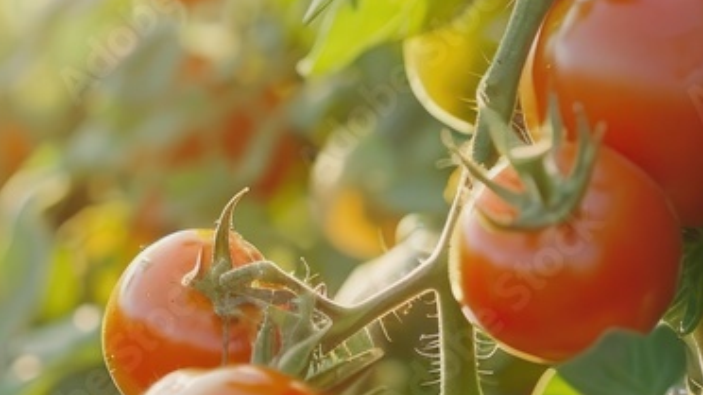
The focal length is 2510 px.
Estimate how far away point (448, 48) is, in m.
0.756
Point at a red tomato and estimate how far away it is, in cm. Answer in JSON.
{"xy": [677, 70], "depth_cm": 60.7}
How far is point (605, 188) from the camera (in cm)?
59.9
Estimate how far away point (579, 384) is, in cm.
58.6
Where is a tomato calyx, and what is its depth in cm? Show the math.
Position in the image: (539, 174)
Opposite edges: (484, 216), (600, 140)
Apparent size = √((600 - 484)² + (216 - 140)²) = 139 px
Actual size ≈ 3.3 cm
Depth = focal length × actual size / apparent size = 2510 × 3.3 / 139 = 59.6 cm
